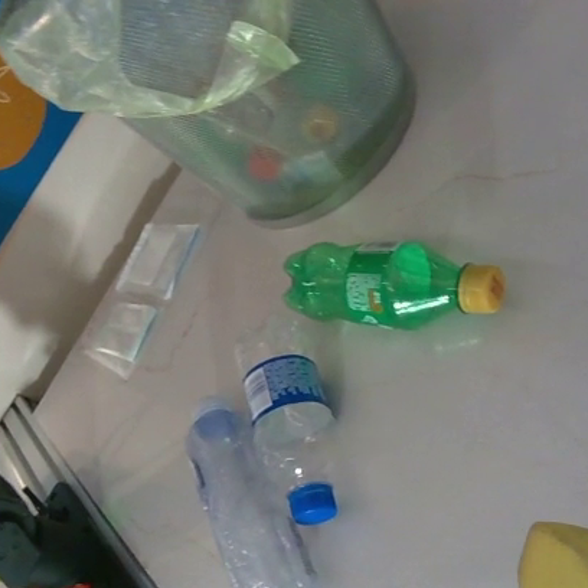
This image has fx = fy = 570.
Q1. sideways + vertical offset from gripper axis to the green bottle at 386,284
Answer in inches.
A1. right 3.8, then down 2.3

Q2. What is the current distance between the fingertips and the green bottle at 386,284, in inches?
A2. 12.0

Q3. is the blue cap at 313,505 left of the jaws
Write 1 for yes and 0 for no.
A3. 0

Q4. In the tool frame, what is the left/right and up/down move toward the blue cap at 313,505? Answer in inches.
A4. right 1.9, then down 7.1

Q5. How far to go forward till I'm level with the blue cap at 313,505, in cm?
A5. 20.9

